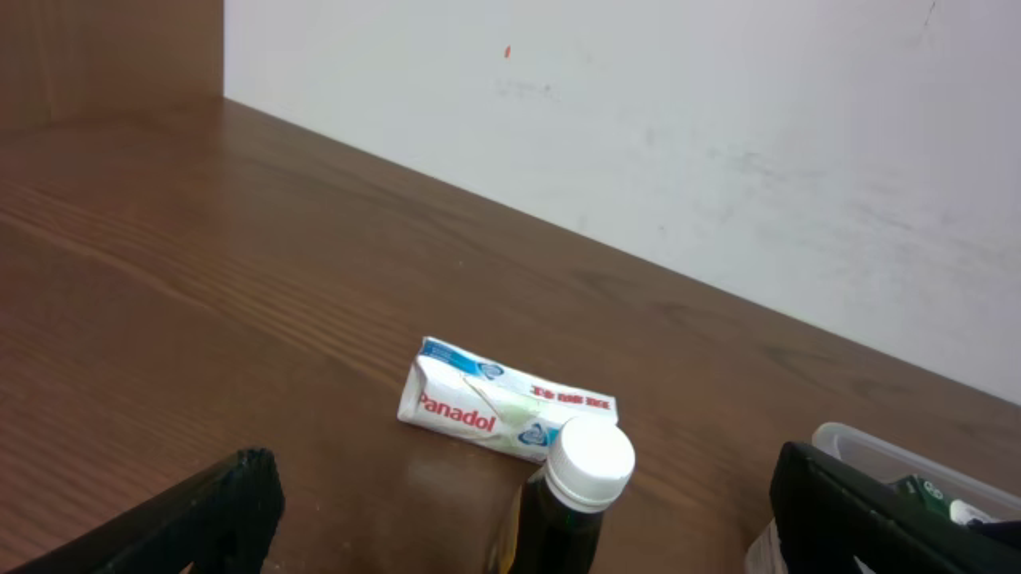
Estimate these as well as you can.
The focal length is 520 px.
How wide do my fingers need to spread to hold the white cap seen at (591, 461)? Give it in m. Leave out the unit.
0.028
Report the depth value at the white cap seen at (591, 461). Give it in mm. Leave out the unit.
183
